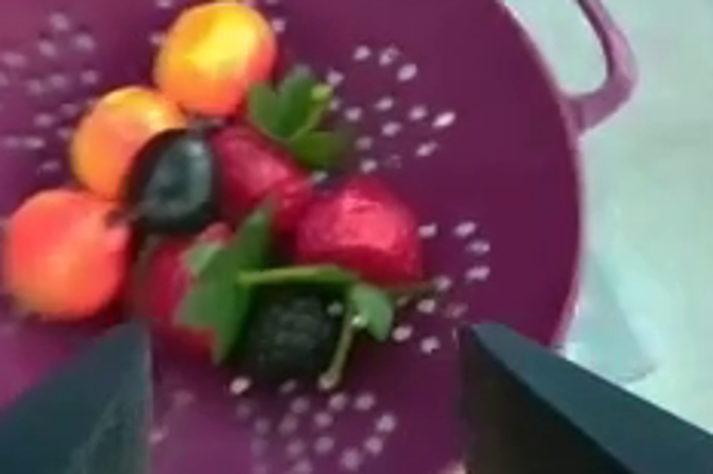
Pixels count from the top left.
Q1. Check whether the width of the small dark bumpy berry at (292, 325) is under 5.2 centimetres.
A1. Yes

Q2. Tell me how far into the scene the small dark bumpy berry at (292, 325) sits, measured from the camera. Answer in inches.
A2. Maybe 9 inches.

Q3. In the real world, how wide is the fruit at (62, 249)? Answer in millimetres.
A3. roughly 29 millimetres

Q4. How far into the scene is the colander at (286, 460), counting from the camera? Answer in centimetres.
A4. It's 21 centimetres away.

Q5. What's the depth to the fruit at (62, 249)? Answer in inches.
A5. Roughly 9 inches from the viewpoint.

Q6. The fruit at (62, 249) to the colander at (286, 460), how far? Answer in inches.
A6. Roughly 3 inches in a straight line.

